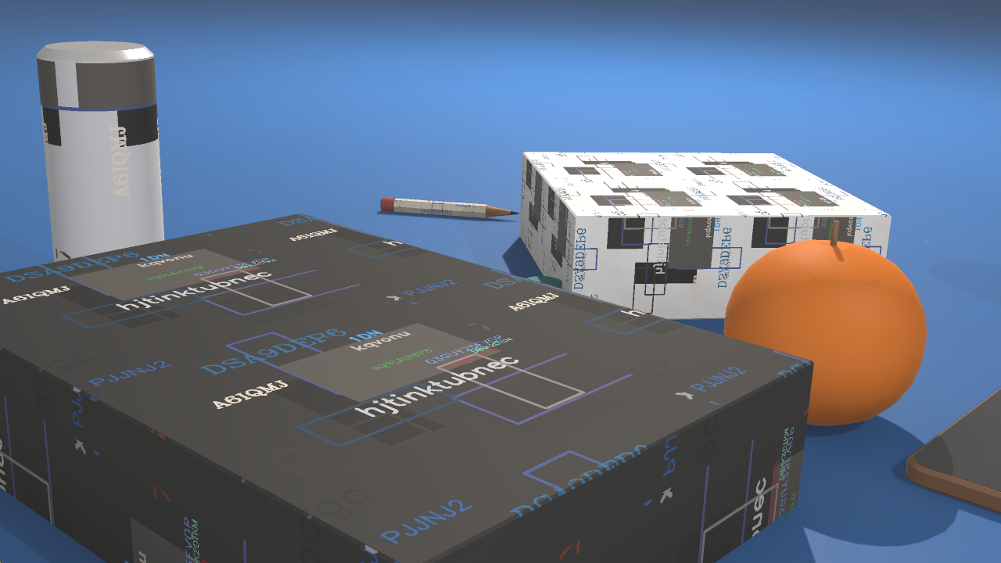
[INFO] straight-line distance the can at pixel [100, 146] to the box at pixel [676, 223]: 283 millimetres
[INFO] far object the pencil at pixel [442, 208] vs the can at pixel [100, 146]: the pencil
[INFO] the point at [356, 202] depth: 836 millimetres
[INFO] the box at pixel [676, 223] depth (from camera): 592 millimetres
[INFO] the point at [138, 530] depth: 344 millimetres
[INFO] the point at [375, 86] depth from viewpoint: 1423 millimetres
